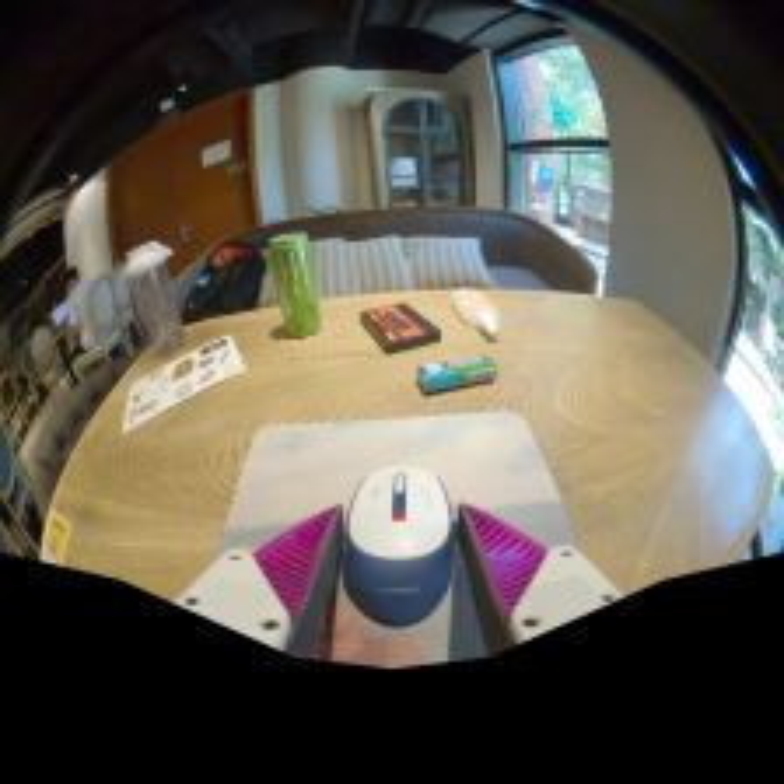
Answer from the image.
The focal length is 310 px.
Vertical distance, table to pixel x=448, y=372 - 0.8 inches
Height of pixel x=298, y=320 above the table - 1.1 inches
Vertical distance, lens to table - 7.9 inches
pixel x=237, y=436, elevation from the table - 0.0 inches
